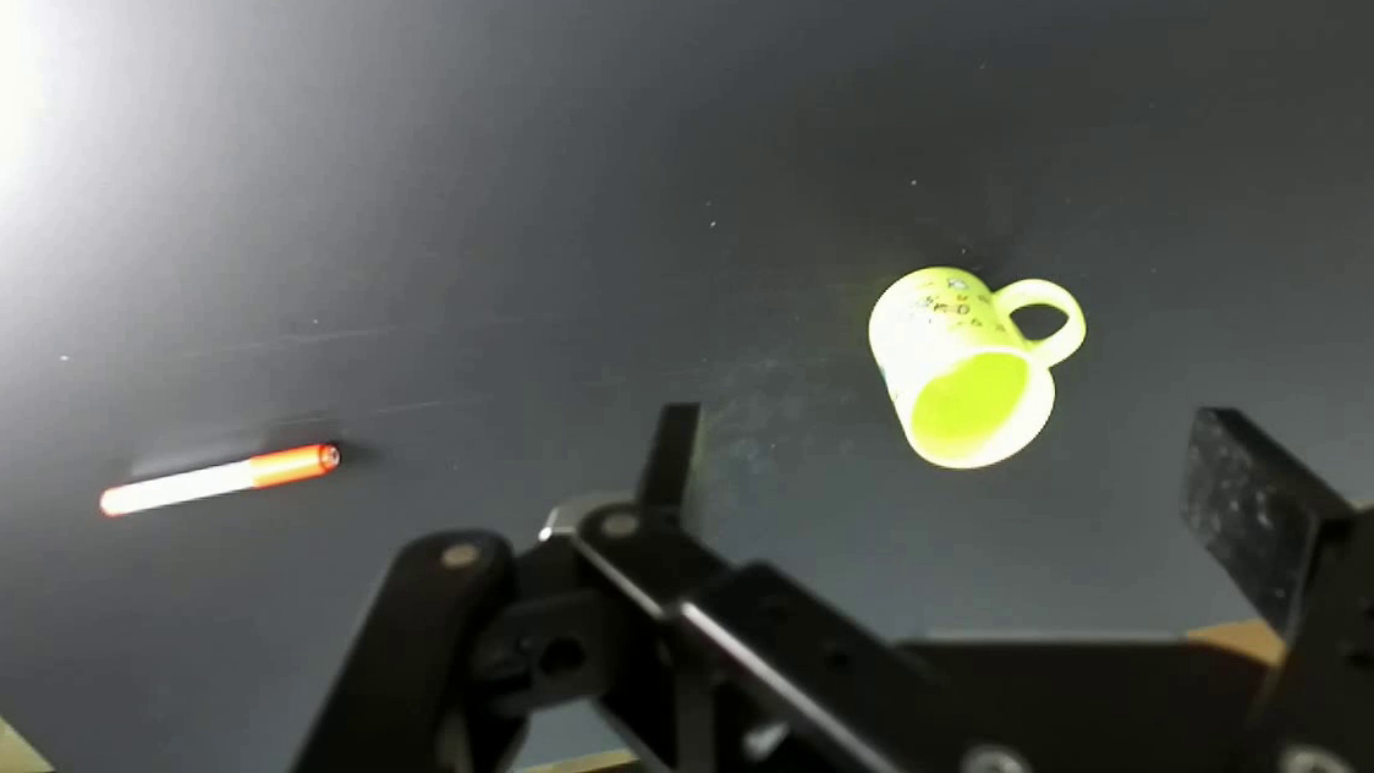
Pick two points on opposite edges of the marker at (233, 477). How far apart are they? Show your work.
True span ≈ 14.8 cm
Opposite edges: (99, 505), (341, 455)
Apparent span = √((341 - 99)² + (505 - 455)²) = 247 px
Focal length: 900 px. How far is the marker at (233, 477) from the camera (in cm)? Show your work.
Distance = focal length · true span / apparent span = 900 · 14.8 / 247 = 53.9 cm
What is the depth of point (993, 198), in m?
0.55
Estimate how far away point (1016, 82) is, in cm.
50.8
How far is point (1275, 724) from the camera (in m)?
0.07
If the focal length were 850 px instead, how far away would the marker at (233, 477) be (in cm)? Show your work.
Distance = focal length · true span / apparent span = 850 · 14.8 / 247 = 50.9 cm
